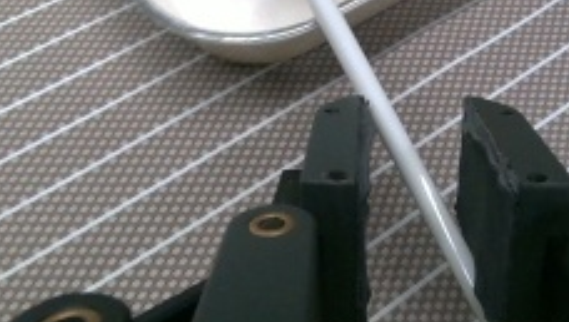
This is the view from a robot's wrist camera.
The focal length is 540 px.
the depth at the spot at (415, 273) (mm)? 111 mm.
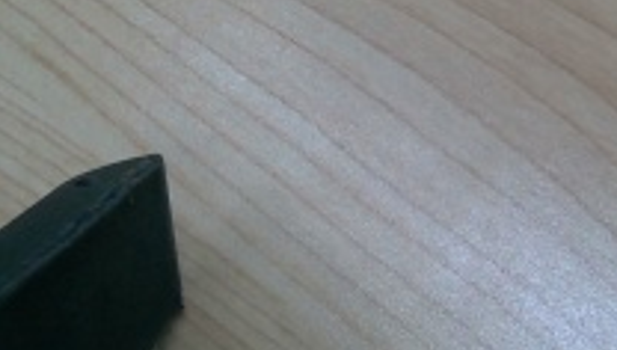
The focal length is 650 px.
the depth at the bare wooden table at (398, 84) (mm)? 111 mm.
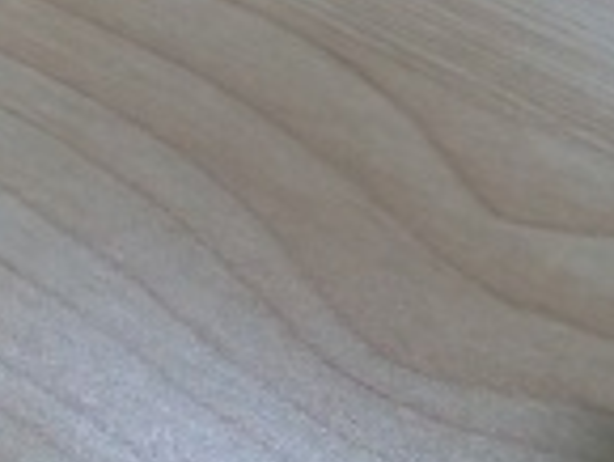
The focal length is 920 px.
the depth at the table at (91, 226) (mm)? 110 mm.
